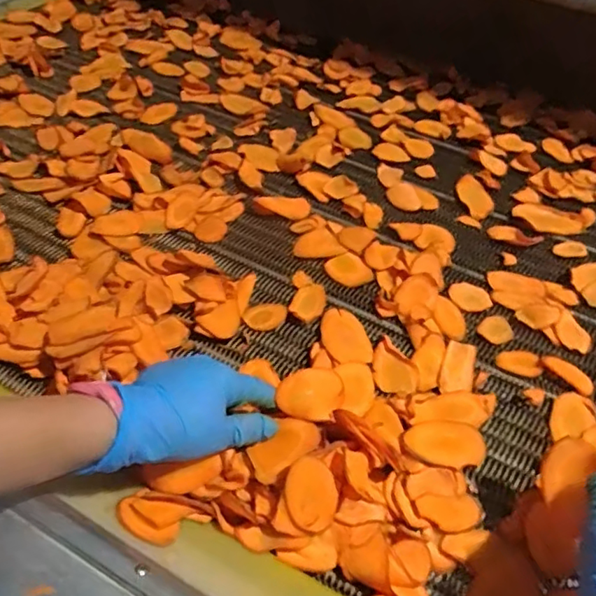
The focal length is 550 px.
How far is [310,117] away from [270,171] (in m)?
0.142

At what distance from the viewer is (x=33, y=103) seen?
2.596 ft

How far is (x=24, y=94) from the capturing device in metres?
0.804

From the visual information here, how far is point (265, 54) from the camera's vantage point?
2.976 feet

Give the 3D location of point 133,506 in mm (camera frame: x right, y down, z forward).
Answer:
(-115, 146, 387)

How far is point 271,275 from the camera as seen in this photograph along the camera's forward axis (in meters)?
0.586

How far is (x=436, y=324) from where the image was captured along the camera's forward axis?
0.541 meters

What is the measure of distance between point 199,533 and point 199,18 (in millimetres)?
899

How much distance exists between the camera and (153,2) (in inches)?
41.62

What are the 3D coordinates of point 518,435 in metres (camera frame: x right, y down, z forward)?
(0.191, 0.119, 0.480)

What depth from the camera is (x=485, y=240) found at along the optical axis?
64.4cm

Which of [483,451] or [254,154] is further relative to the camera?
[254,154]

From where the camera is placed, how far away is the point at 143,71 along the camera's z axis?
0.874 meters

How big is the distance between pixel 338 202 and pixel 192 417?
1.215 ft

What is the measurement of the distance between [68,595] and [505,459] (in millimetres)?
342

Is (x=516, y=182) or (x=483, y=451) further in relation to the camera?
(x=516, y=182)

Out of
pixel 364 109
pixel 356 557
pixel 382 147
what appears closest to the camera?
pixel 356 557

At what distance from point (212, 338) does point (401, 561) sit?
0.832ft

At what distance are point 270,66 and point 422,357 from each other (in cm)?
59.4

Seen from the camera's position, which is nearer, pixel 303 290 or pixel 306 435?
pixel 306 435

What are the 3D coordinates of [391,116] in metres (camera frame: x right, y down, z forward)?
(0.137, -0.266, 0.812)

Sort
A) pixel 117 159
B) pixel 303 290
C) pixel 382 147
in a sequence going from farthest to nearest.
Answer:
pixel 382 147
pixel 117 159
pixel 303 290

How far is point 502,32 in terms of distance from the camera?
1029mm
